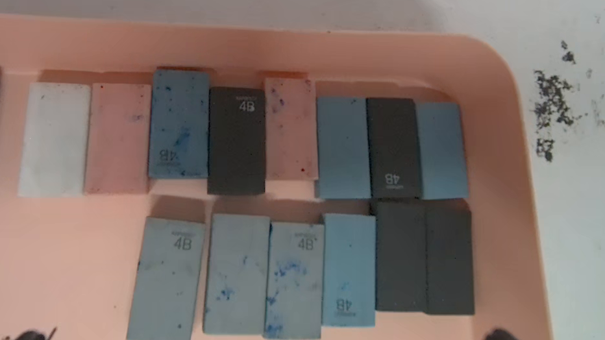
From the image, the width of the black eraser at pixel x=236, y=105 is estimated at 2.5 centimetres.
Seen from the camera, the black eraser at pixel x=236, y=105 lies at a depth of 19.7 centimetres.
